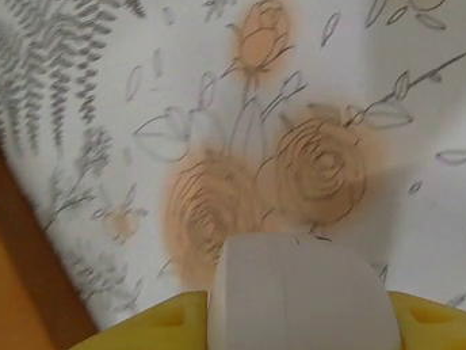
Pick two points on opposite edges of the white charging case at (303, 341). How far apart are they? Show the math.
True size ≈ 2.7 cm
Edge pixels: (209, 341), (398, 341)
Size in pixels = 398 − 209 = 189 px
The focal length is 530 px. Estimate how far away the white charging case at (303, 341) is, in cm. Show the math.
Distance = focal length × true size ÷ size in pixels = 530 × 2.7 ÷ 189 = 7.6 cm
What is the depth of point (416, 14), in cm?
11.8
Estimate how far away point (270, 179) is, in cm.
14.2
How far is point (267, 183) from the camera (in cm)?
14.2
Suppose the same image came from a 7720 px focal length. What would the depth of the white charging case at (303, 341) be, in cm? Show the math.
Distance = focal length × true size ÷ size in pixels = 7720 × 2.7 ÷ 189 = 110.3 cm
